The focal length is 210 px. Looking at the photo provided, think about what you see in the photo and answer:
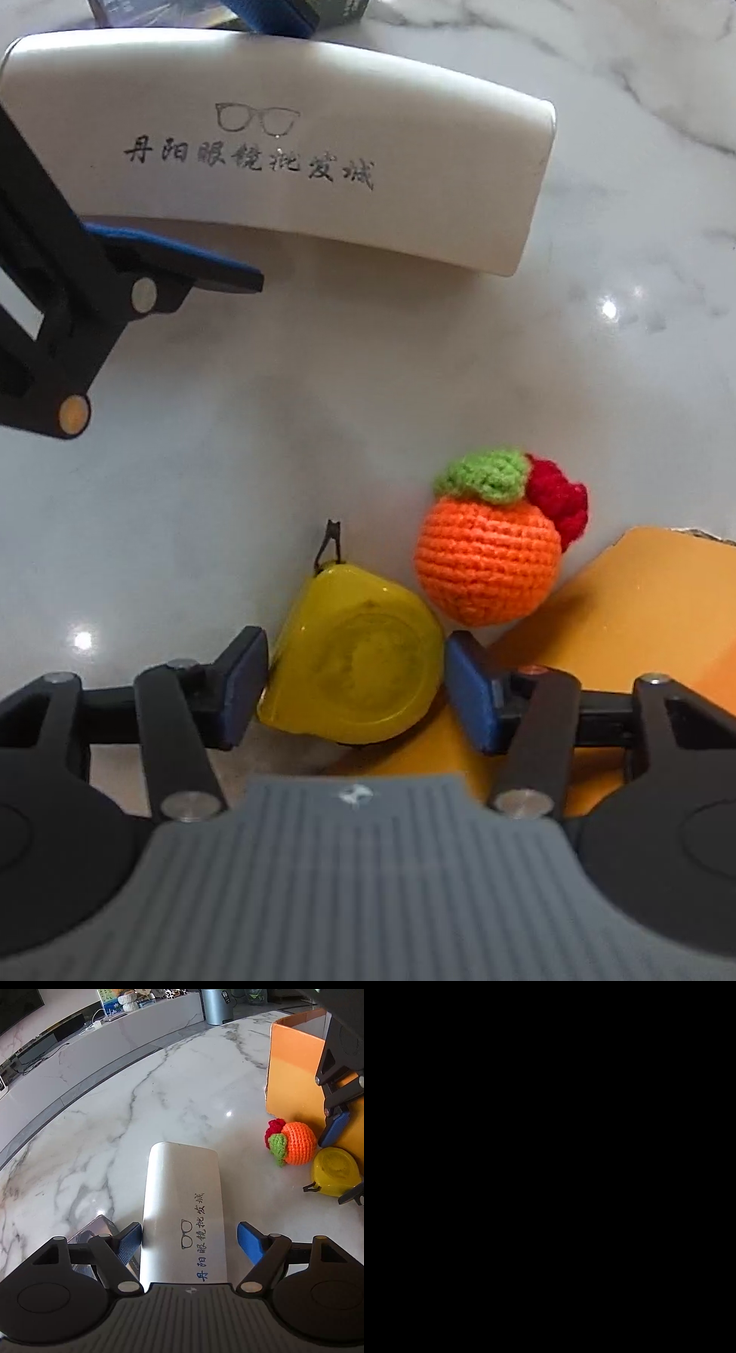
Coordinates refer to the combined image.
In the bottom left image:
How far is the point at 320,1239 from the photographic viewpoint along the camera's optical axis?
0.261 ft

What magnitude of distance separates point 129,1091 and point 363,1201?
332mm

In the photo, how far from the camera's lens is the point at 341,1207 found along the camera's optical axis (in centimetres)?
15.1

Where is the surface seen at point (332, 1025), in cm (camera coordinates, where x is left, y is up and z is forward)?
(-9.5, 9.5, 8.2)

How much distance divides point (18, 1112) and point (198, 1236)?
1531 mm

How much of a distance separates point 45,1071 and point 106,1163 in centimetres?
131.1

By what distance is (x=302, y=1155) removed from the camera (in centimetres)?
16.1

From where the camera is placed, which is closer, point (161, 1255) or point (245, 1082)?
point (161, 1255)

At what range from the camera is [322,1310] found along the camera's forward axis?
39 mm

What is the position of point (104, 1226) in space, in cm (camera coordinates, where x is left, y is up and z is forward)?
(6.6, -4.6, 16.6)

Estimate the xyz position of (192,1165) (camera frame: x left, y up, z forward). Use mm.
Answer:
(-8, 4, 158)

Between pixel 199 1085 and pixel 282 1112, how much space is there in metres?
0.128

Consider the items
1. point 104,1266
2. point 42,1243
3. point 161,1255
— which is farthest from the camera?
point 42,1243

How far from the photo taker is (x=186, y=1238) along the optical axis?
12.9 centimetres

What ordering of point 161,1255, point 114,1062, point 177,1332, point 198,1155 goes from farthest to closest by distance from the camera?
1. point 114,1062
2. point 198,1155
3. point 161,1255
4. point 177,1332

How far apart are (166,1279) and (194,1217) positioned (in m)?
0.046

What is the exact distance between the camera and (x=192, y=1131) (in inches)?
9.24

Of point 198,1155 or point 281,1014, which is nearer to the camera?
point 198,1155

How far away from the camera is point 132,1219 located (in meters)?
0.190

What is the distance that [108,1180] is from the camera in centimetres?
22.1

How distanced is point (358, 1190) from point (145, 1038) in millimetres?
1661

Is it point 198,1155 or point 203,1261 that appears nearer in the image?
point 203,1261

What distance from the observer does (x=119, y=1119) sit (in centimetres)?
27.6
